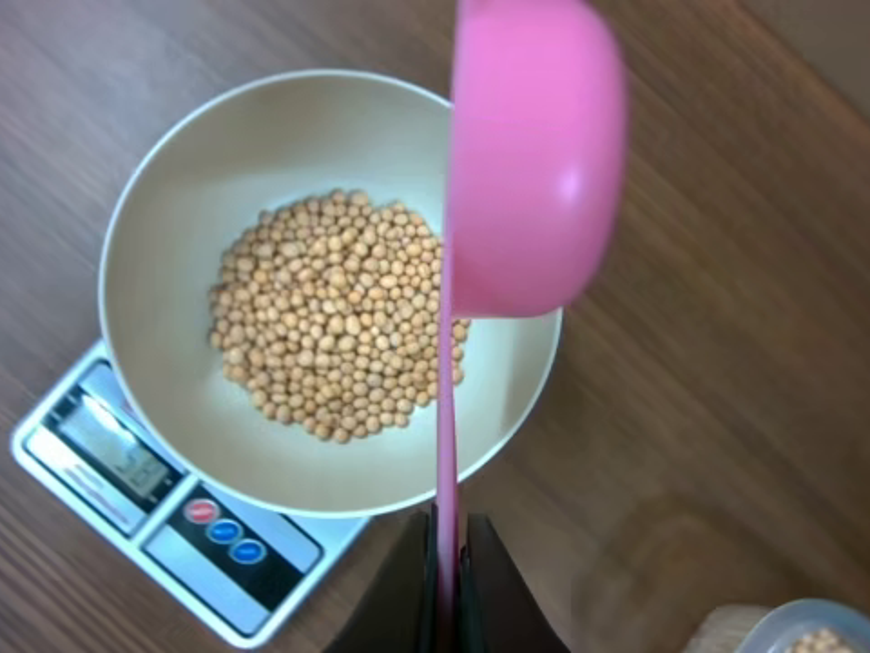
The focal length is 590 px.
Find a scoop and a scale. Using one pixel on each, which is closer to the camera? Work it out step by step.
Scoop: pixel (537, 89), depth ≈ 10.3 cm
Scale: pixel (234, 555), depth ≈ 27.3 cm
Compare the depths: 10.3 < 27.3
Closer to the camera: scoop
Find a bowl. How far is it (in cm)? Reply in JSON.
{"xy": [307, 133], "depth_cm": 24.8}
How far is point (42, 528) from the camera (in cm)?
27.8
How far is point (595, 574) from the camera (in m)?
0.317
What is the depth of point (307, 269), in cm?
26.5
